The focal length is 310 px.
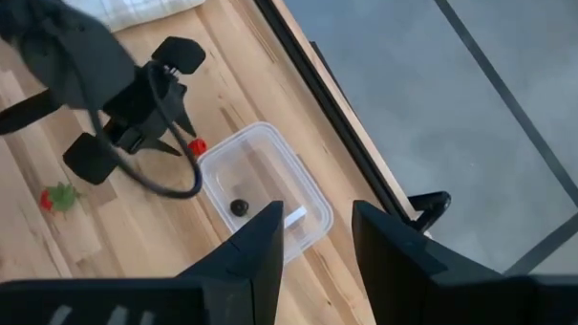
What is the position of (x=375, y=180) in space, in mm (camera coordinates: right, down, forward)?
(136, 28, 483)

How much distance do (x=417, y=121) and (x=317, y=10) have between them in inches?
30.81

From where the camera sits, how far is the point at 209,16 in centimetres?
51.4

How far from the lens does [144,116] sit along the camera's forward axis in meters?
0.308

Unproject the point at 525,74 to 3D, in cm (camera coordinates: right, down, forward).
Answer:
(134.8, -50.3, 173.1)

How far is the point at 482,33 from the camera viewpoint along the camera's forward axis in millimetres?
1758

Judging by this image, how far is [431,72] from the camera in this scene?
163.7cm

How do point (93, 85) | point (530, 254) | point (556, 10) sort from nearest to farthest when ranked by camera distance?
point (93, 85) < point (530, 254) < point (556, 10)

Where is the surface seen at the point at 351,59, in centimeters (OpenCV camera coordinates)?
(31.9, -52.6, 158.0)

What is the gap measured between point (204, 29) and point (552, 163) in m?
1.899

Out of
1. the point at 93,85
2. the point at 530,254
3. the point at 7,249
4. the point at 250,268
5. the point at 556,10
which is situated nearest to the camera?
the point at 250,268

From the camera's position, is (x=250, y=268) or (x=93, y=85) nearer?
(x=250, y=268)

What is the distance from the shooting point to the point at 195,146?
0.455m

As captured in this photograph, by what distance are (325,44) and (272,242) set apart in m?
1.635

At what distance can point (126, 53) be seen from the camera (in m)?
0.260

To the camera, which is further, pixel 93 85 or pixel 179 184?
pixel 179 184

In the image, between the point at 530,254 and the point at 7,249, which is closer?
the point at 7,249

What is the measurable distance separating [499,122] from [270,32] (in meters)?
1.586

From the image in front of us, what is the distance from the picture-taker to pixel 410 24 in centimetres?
169.7

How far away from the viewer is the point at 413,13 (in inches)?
67.73

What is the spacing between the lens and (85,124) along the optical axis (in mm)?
437

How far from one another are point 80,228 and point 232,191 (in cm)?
20.2

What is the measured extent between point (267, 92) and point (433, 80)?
4.656 ft
